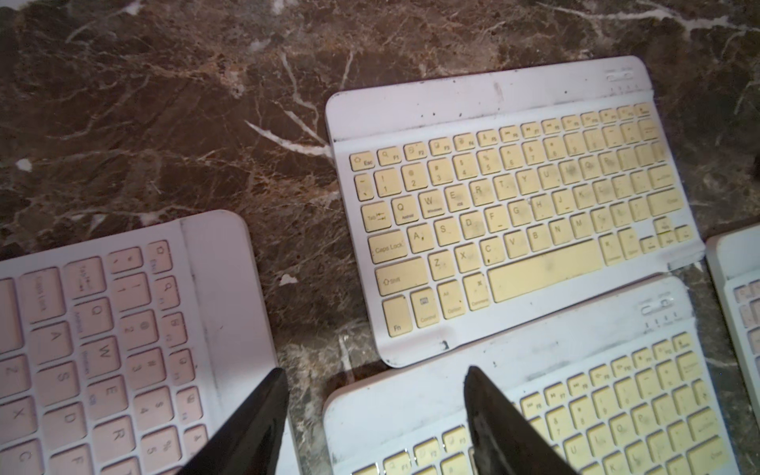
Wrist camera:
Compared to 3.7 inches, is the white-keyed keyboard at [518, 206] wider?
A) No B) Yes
B)
